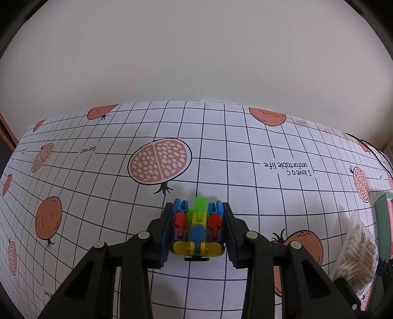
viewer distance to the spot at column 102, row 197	133 millimetres
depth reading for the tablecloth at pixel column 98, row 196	134 millimetres
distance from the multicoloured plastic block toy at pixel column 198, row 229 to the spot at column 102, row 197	110 millimetres
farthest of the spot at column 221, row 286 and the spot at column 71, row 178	the spot at column 71, row 178
